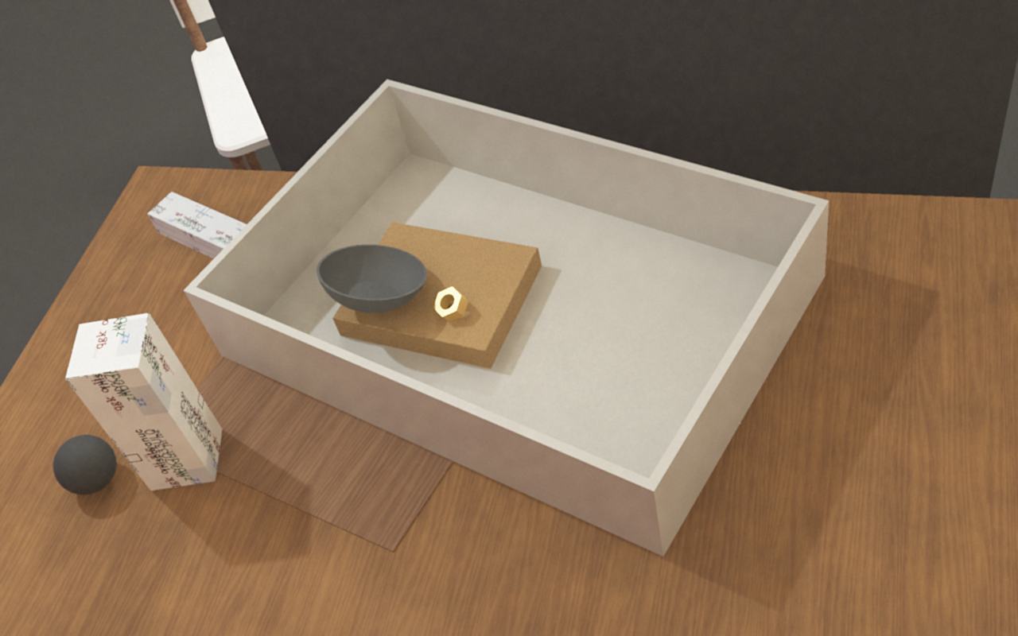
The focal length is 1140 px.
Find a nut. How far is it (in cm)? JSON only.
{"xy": [445, 300], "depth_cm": 131.4}
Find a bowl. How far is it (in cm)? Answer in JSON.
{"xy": [371, 277], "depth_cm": 136.7}
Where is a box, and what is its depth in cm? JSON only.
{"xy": [194, 224], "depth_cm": 149.8}
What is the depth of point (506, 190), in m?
1.487
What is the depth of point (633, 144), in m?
1.853
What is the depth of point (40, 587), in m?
1.218
